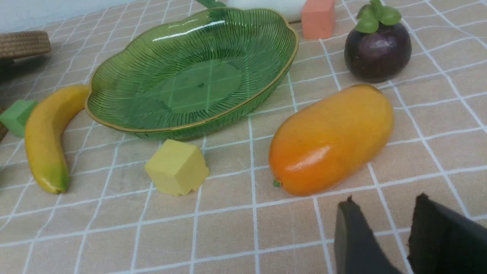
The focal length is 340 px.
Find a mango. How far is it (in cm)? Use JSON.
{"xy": [330, 140], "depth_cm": 24.2}
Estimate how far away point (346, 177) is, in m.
0.26
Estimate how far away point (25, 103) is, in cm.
43.6
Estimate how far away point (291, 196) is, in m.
0.27
